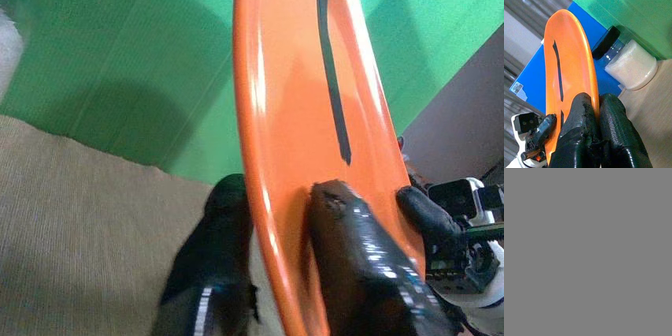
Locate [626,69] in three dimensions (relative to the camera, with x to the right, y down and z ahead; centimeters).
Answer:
(10.2, -3.8, 41.2)

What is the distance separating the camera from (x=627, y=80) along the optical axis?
0.433 m

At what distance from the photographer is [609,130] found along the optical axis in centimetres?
6.5

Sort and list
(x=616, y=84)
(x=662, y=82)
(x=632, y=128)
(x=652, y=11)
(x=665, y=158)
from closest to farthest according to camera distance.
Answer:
(x=632, y=128)
(x=665, y=158)
(x=652, y=11)
(x=662, y=82)
(x=616, y=84)

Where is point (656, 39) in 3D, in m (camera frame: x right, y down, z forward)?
(0.162, -0.105, 0.365)

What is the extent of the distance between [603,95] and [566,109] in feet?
0.395

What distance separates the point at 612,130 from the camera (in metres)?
0.064

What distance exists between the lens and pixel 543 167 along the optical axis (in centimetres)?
33.1

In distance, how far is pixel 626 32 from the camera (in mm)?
424

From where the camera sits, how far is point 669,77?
0.353 meters

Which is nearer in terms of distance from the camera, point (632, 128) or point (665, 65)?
point (632, 128)

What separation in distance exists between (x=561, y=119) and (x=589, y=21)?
353 mm

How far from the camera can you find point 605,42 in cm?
38.8

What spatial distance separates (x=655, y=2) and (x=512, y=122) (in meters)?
0.368

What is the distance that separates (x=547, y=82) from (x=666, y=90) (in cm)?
24.5

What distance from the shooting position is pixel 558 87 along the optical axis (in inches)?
8.67

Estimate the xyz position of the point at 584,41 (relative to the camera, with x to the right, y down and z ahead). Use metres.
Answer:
(-0.002, -0.026, 0.094)

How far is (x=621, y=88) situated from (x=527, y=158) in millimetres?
347

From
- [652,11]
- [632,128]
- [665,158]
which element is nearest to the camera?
[632,128]

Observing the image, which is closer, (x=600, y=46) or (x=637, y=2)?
(x=637, y=2)

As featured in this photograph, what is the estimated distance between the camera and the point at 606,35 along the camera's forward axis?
0.388 metres

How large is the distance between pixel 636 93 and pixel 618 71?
0.254 feet
